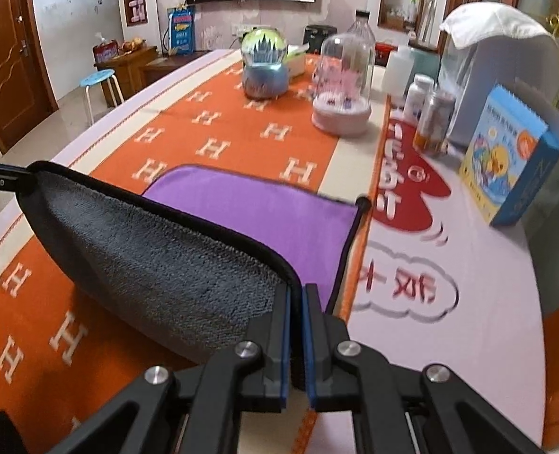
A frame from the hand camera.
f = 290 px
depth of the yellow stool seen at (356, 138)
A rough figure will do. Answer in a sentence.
I don't see the yellow stool anywhere in the frame.
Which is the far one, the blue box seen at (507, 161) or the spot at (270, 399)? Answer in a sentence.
Depth comparison of the blue box seen at (507, 161) and the spot at (270, 399): the farther is the blue box seen at (507, 161).
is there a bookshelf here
No
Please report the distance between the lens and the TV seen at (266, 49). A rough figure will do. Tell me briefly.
There isn't a TV in this view.
